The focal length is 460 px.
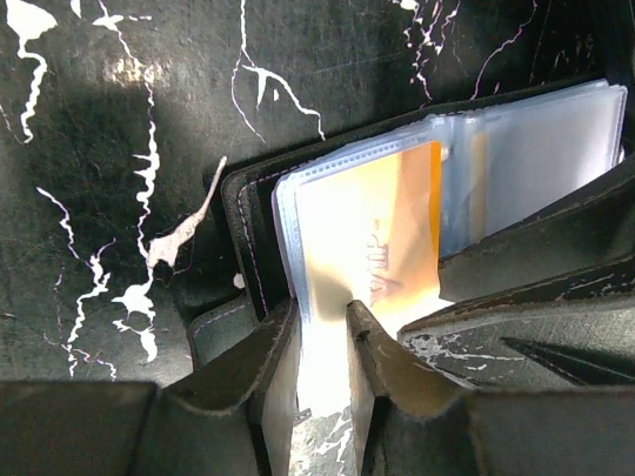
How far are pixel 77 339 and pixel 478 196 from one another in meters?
0.135

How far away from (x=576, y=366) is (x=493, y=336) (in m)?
0.021

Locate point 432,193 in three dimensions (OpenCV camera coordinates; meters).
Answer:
(0.038, -0.015, 0.151)

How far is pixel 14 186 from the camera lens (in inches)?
4.05

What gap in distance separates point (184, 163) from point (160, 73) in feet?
0.074

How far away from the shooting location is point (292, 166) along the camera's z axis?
0.131 m

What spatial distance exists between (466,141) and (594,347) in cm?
7.4

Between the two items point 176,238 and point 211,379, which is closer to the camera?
point 211,379

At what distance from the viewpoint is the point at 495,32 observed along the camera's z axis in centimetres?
15.5

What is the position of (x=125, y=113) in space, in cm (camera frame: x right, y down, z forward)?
(-4.5, -2.9, 10.9)

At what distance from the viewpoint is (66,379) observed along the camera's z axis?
0.126 meters

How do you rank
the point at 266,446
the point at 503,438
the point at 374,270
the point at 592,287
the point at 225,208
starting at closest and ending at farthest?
1. the point at 503,438
2. the point at 266,446
3. the point at 592,287
4. the point at 225,208
5. the point at 374,270

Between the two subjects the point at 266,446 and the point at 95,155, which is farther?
the point at 95,155

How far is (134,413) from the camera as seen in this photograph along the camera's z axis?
0.114 feet

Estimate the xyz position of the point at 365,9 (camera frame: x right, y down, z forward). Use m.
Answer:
(0.013, -0.064, 0.128)

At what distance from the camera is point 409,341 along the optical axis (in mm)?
139

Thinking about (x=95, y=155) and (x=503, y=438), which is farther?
(x=95, y=155)

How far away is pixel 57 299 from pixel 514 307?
0.386 feet

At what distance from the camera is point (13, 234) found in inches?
4.19

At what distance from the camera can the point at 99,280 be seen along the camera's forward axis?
120mm

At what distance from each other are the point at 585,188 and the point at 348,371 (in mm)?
99

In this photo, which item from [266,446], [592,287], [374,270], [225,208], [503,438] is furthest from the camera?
[374,270]

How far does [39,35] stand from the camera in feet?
0.313
